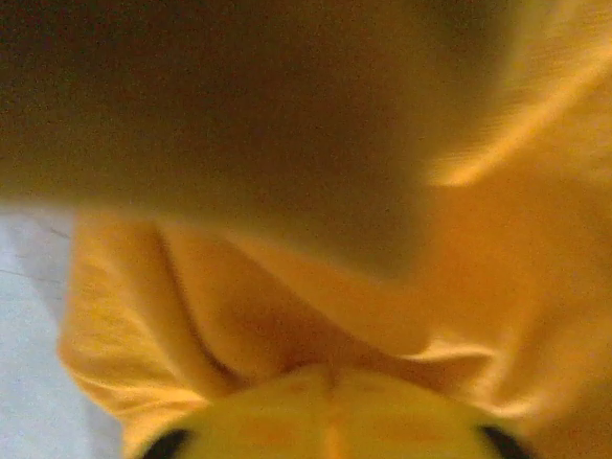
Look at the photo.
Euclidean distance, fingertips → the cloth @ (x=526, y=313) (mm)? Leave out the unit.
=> 48
